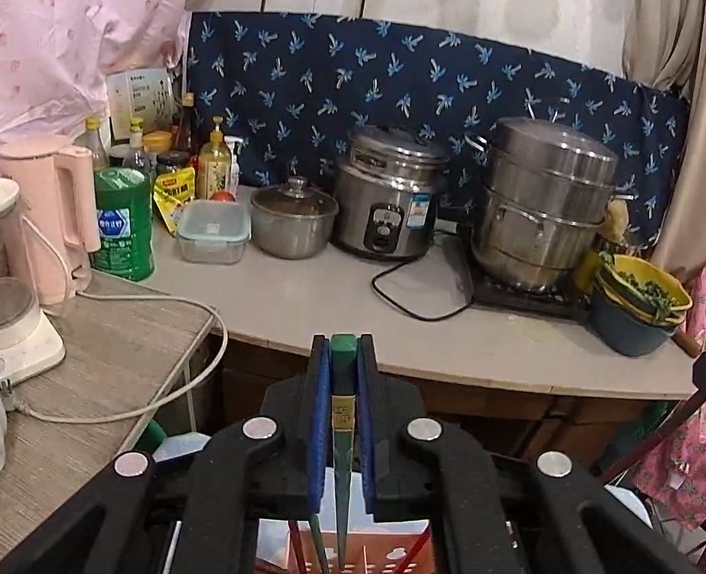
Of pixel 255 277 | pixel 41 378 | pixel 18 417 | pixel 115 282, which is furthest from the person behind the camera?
pixel 255 277

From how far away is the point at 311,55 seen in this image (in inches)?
37.78

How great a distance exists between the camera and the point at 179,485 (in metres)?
0.070

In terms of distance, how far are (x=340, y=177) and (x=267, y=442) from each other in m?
0.851

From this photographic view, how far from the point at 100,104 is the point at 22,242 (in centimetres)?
51.7

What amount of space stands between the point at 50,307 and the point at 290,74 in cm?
82.0

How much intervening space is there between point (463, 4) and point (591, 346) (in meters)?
0.932

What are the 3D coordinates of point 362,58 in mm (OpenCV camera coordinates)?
(28, -572, 947)

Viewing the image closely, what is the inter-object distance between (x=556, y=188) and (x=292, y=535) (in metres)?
0.697

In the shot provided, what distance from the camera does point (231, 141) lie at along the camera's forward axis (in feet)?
3.402

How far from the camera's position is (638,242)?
962mm

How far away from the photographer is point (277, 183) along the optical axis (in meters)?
1.194

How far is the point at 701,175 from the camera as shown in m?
0.828

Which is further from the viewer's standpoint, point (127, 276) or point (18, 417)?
point (127, 276)

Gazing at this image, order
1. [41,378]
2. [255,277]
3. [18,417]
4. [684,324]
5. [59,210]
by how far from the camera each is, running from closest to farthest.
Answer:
[18,417], [41,378], [59,210], [255,277], [684,324]

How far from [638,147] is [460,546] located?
48.38 inches

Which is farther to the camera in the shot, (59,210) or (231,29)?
(231,29)

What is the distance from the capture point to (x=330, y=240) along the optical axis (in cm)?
96.0

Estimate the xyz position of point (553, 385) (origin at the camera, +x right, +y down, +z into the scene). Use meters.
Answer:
(0.340, 0.176, 0.647)

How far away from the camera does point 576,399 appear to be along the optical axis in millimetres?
830

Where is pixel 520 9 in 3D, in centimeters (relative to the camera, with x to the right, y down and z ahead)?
(48.2, -75.9, 91.9)

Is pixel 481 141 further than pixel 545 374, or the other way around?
pixel 481 141

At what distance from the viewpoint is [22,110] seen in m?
0.504
